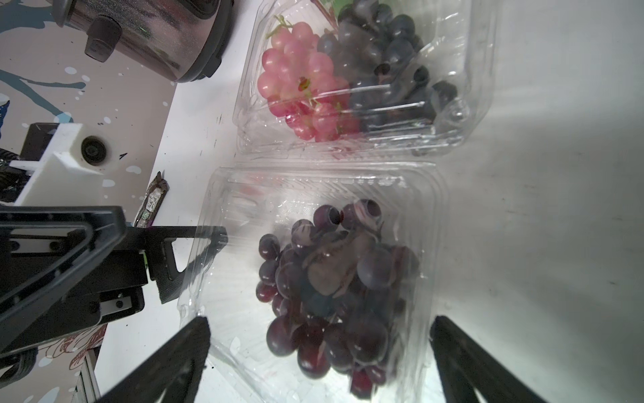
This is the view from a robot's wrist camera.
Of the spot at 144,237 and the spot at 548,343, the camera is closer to the spot at 548,343.
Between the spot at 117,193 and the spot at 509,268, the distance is 0.676 m.
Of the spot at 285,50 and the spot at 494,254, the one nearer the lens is the spot at 494,254.
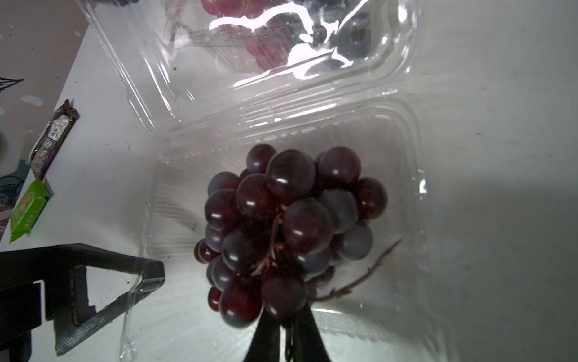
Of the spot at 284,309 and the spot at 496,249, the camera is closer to the spot at 284,309.
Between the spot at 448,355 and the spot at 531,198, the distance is 0.087 m.
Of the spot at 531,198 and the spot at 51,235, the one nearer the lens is the spot at 531,198.
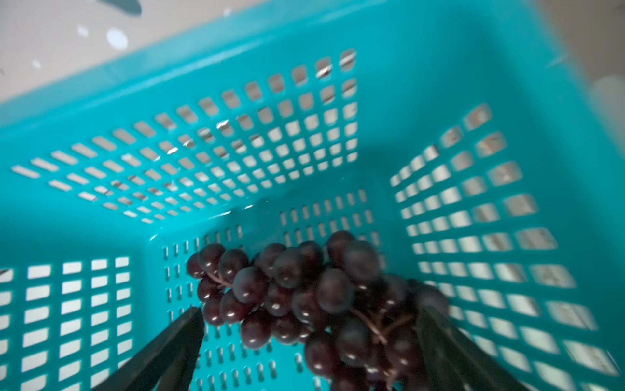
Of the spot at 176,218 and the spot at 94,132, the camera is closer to the spot at 94,132.
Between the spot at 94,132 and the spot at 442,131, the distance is 0.154 m.
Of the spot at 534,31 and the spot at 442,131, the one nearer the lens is the spot at 534,31.
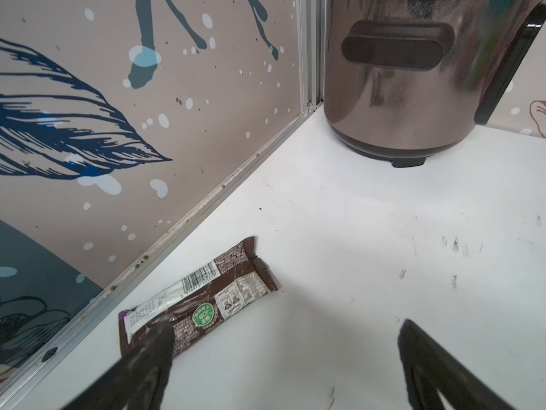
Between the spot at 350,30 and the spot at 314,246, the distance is 0.185 m.
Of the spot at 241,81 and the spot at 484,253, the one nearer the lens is the spot at 484,253.
